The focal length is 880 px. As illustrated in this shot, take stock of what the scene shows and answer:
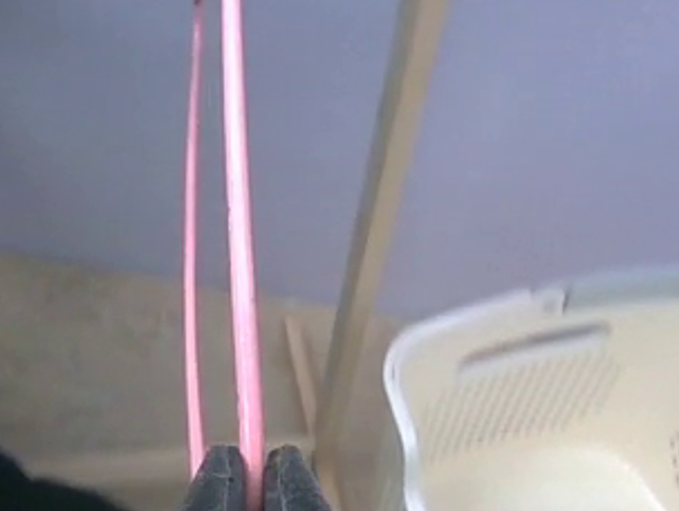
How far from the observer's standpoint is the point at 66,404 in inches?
27.03

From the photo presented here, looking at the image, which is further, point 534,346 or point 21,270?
point 21,270

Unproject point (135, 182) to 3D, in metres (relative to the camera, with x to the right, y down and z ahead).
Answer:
(-0.169, -0.059, 0.729)

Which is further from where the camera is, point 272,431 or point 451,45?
point 272,431

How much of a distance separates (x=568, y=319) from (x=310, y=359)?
0.23 m

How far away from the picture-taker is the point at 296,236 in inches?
29.46

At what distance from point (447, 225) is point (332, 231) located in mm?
93

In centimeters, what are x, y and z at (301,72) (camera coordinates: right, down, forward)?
(-2.8, -12.7, 64.4)

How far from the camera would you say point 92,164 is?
0.72 metres

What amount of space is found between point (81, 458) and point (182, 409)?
10.3 cm

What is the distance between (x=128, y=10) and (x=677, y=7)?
0.36 meters

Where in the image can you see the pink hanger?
(234, 162)

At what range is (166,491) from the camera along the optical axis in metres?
0.64

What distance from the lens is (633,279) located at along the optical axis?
0.59m

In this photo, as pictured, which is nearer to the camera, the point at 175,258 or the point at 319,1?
the point at 319,1

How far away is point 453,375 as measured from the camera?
57.7cm

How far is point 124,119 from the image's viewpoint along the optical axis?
27.09 inches

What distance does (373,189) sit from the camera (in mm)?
462
